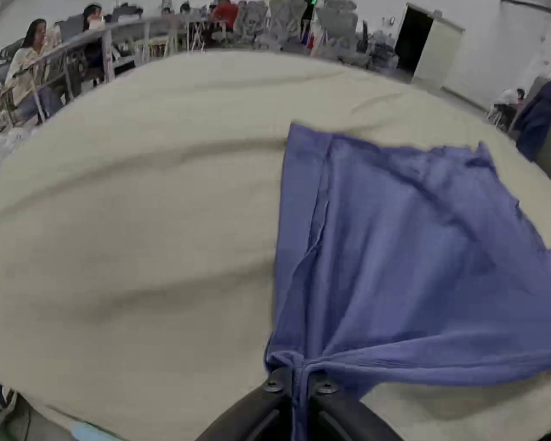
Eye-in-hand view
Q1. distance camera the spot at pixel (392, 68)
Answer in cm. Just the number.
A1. 470.4

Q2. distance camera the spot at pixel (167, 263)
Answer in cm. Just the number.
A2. 19.6

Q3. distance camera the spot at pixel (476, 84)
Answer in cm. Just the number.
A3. 489.7

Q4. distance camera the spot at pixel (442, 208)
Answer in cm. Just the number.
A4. 26.6

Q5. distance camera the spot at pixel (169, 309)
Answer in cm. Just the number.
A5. 16.7

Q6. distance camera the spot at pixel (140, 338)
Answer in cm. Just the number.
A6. 14.9

